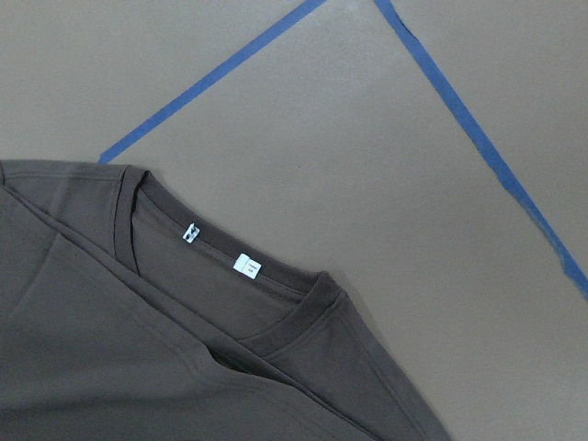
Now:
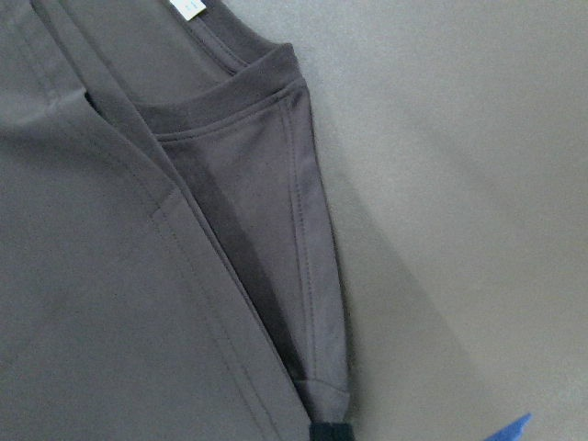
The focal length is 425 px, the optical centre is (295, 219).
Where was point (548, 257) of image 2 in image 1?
out of view
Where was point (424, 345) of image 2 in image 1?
out of view
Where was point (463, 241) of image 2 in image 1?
out of view
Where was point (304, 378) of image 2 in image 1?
out of view
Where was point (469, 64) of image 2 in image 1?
[418, 348]
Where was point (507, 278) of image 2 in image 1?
out of view
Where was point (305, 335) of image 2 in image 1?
out of view
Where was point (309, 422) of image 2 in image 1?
out of view
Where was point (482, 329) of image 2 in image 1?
out of view
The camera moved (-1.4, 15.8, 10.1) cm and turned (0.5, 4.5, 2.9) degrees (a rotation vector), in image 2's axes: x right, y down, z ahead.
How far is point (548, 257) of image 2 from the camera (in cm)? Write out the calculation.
Same point in image 1: out of view, so can't triangulate
Estimated depth ≈ 18.3 cm
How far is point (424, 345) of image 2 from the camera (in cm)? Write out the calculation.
Same point in image 1: out of view, so can't triangulate
Estimated depth ≈ 19.1 cm
